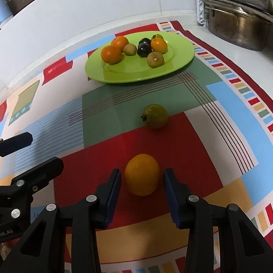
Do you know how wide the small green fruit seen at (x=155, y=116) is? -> 0.03 m
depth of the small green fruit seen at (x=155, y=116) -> 0.14 m
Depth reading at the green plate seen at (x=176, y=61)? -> 0.20 m
